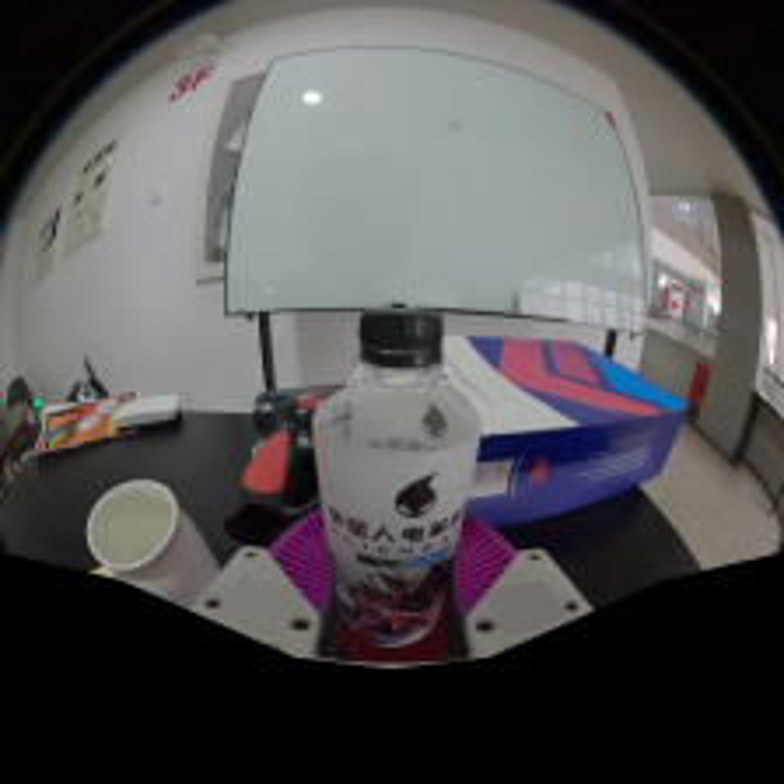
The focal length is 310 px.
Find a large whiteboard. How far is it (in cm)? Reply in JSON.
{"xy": [369, 176], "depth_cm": 57.4}
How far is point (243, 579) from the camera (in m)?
0.080
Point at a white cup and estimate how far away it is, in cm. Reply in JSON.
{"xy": [166, 551], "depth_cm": 11.2}
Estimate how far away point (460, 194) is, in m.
0.595
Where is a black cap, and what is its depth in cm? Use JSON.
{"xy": [386, 337], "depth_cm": 9.1}
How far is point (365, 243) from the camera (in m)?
0.622
